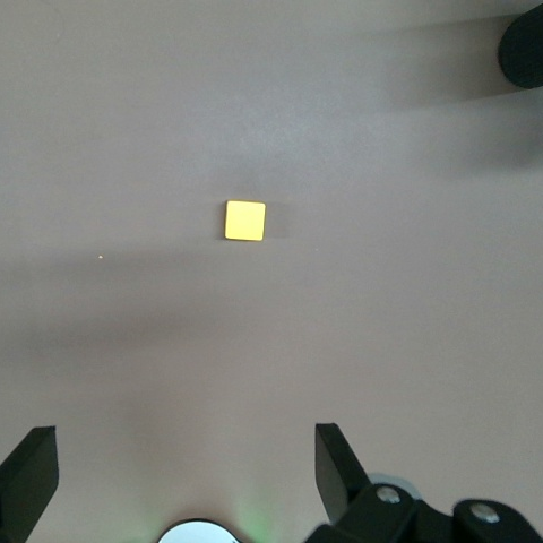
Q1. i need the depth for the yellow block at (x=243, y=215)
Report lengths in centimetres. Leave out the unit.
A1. 57.4

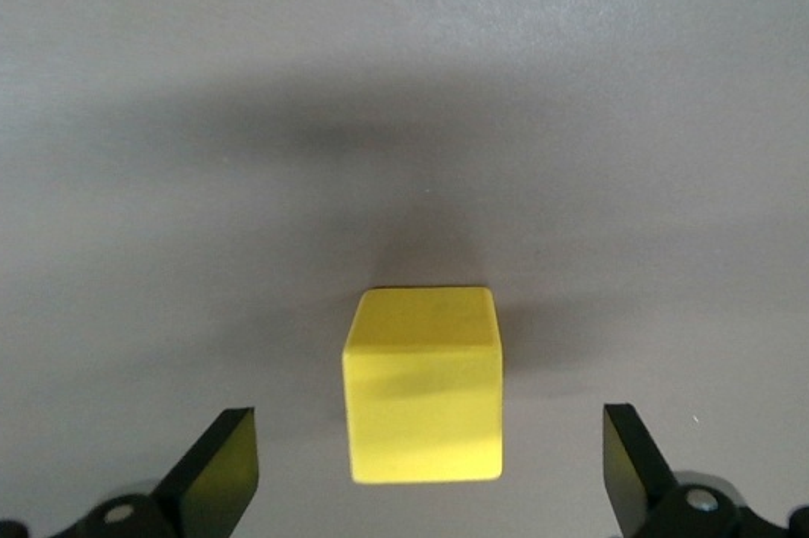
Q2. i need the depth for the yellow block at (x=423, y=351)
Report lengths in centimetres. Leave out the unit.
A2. 18.0

